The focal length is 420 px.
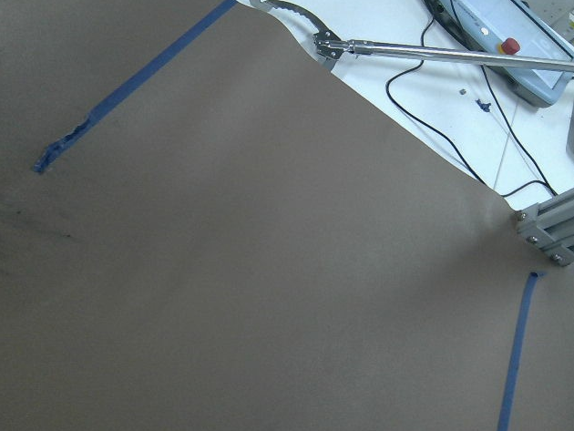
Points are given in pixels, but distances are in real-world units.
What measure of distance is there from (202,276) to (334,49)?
0.40 metres

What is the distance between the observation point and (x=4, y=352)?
235 millimetres

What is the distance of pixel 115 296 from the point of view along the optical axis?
268 millimetres

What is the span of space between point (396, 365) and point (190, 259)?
0.575ft

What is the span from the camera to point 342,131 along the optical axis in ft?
1.31

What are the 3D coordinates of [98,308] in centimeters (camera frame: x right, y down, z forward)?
(-11.6, 5.7, 26.2)

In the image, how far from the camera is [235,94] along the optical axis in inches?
14.52

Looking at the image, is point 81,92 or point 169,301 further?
point 81,92

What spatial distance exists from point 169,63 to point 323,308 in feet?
0.78

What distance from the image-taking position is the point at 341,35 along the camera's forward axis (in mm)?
624

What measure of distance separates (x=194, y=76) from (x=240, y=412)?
0.864 feet

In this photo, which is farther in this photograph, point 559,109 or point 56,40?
point 559,109

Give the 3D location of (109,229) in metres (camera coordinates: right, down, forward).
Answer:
(-0.118, 0.009, 0.284)

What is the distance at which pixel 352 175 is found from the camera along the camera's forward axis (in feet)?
1.26

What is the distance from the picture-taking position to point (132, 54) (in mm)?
345

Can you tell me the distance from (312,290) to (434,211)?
0.16 meters

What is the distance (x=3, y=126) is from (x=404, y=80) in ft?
1.74

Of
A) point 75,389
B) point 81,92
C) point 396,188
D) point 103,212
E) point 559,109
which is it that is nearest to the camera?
point 75,389

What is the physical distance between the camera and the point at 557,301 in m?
0.42

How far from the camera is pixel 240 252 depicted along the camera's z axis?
1.024 feet

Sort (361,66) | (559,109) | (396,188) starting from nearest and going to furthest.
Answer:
1. (396,188)
2. (361,66)
3. (559,109)

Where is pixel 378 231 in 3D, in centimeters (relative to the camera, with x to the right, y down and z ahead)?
(8.0, 1.4, 36.9)

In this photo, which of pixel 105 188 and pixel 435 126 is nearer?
pixel 105 188
